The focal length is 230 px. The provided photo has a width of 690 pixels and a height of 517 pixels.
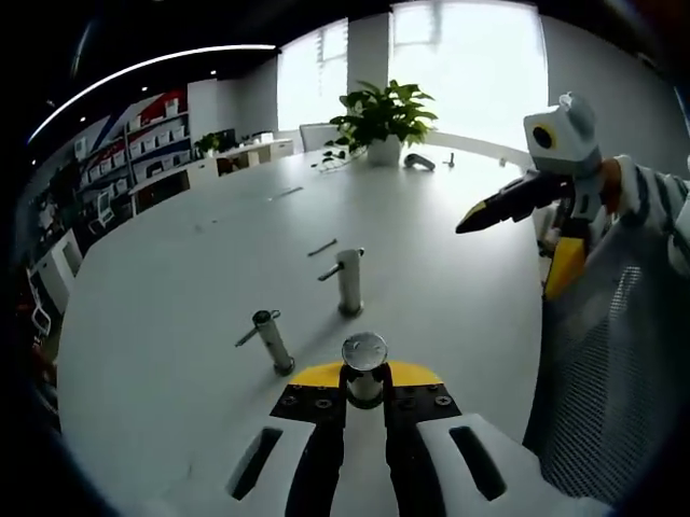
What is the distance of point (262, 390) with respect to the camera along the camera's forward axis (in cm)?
15.0

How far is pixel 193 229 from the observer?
1.297ft

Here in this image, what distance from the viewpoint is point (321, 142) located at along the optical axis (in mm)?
1581

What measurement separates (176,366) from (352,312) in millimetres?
191

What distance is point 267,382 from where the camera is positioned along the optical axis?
0.511 feet

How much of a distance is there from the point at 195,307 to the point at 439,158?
119.5 cm

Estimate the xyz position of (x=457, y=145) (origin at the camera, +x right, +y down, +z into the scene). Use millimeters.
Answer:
(1029, -1254, 2048)

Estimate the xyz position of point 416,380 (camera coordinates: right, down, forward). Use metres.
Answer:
(0.023, 0.049, 0.084)

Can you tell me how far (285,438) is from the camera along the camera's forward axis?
4.9 cm

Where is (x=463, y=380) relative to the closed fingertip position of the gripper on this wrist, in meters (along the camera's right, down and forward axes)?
(0.080, 0.038, 0.041)

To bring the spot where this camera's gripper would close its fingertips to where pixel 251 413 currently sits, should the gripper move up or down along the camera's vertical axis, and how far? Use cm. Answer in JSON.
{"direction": "down", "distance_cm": 5.5}

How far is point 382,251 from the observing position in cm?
31.5

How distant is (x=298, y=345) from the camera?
0.190m

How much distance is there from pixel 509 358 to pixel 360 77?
123.27 inches

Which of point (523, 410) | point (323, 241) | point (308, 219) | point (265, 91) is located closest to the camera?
point (523, 410)

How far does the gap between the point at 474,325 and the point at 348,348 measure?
164 mm

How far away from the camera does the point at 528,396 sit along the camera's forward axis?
0.131 m

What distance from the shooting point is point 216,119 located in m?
3.545

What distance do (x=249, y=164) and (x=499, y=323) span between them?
12.501 ft

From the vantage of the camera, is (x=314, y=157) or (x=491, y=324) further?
(x=314, y=157)

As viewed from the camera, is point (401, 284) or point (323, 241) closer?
point (401, 284)

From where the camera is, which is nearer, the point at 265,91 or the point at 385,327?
the point at 385,327

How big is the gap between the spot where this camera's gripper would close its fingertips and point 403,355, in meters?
0.076

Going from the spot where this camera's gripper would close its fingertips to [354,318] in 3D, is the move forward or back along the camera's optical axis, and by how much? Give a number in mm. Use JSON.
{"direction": "forward", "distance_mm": 102}

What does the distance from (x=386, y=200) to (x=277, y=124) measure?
4.260 metres

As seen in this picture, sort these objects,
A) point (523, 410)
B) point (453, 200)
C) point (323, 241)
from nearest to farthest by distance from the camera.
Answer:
point (523, 410) → point (323, 241) → point (453, 200)

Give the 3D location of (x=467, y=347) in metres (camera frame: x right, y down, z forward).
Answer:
(0.098, 0.077, 0.184)
